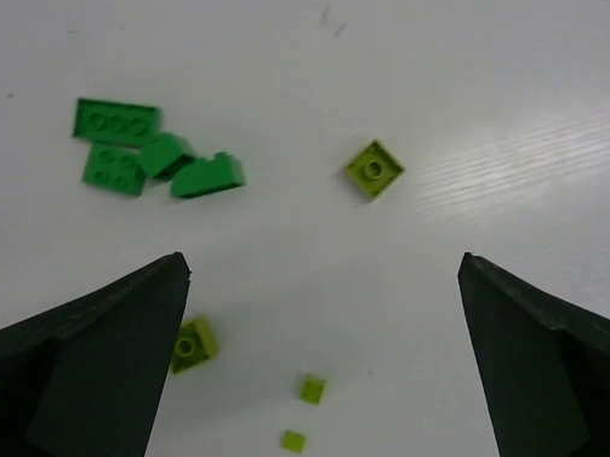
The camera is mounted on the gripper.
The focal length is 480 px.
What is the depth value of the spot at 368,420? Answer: It's about 35.7 cm away.
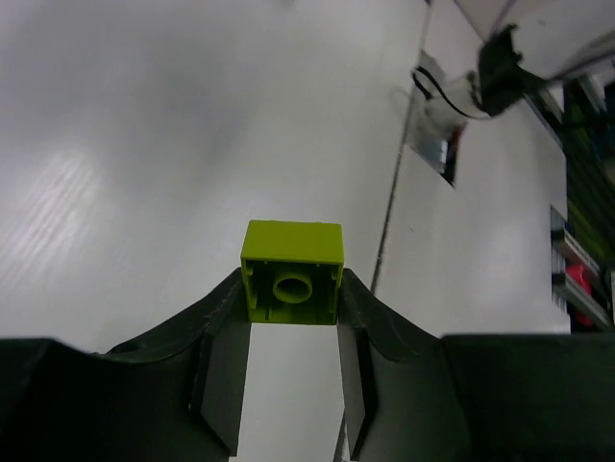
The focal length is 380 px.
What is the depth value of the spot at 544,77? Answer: It's about 46.9 cm away.
